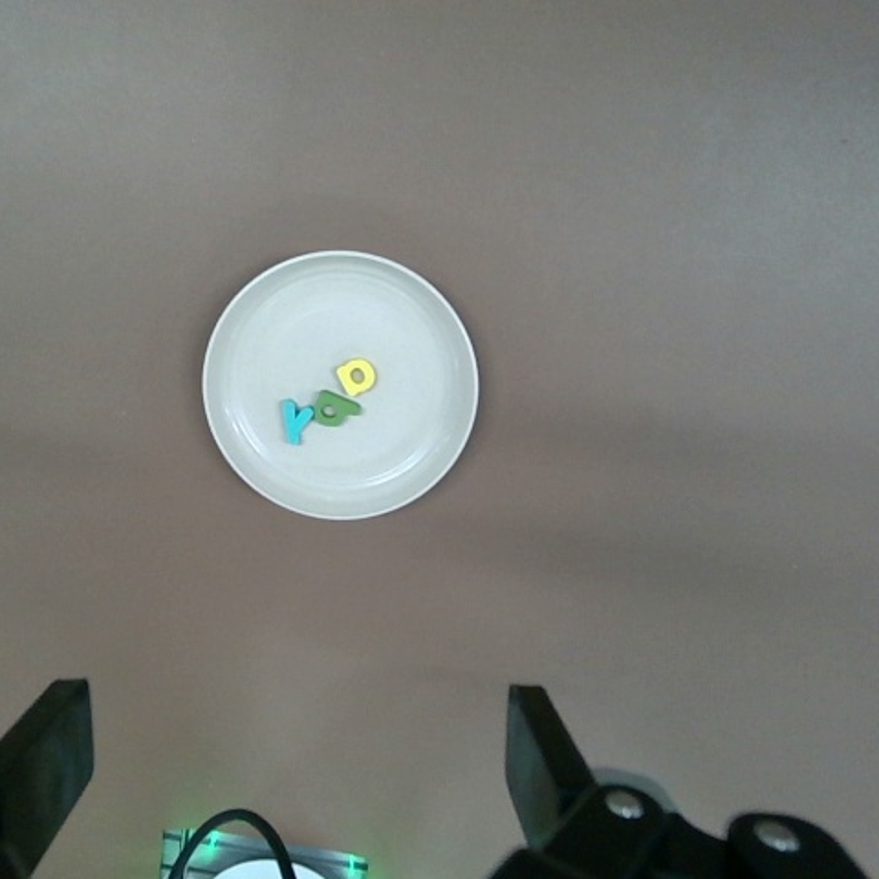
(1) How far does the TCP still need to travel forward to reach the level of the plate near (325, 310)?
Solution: ~14.4 inches.
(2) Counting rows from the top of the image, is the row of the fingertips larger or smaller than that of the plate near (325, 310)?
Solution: Larger.
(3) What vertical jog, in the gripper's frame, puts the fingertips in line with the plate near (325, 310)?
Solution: 4.5 inches up.
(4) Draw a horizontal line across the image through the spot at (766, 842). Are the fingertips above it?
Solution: Yes.
